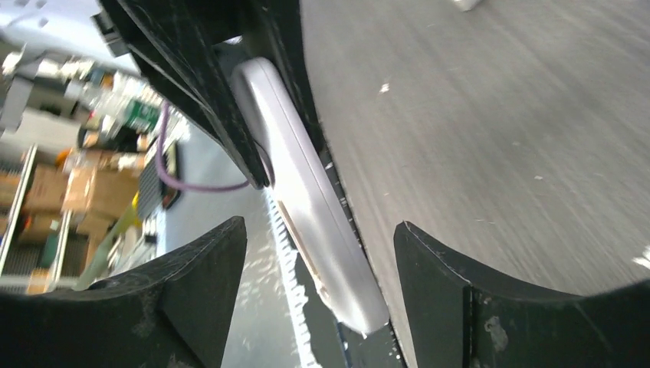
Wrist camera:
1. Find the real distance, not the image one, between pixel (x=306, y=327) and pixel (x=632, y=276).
0.298 metres or so.
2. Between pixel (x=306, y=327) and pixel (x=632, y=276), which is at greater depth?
Pixel (x=306, y=327) is the farther one.
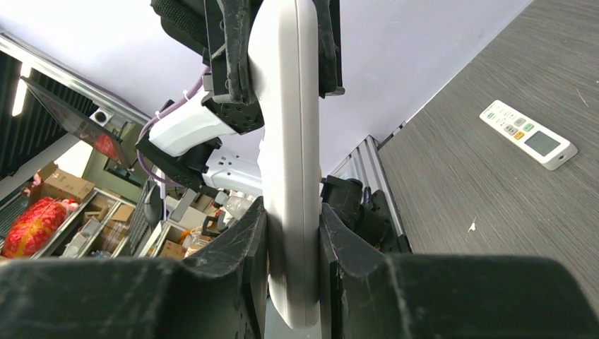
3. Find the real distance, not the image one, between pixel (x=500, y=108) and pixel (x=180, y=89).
0.630 metres or so.
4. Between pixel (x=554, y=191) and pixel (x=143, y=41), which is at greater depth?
Pixel (x=143, y=41) is the farther one.
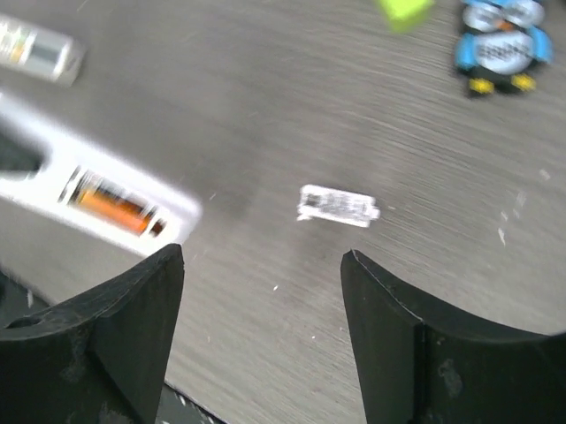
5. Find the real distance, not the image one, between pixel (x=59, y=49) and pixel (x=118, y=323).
0.374 metres or so.
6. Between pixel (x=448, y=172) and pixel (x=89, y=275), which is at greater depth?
Pixel (x=89, y=275) is the farther one.
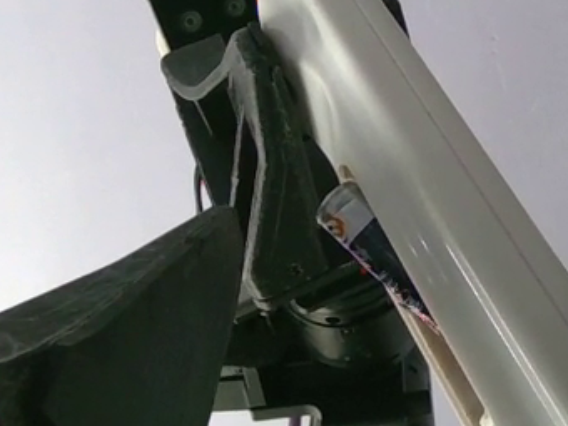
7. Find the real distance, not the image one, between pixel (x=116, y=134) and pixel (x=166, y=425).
0.702 metres or so.
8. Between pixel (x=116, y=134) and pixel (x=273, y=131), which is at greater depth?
Pixel (x=116, y=134) is the farther one.
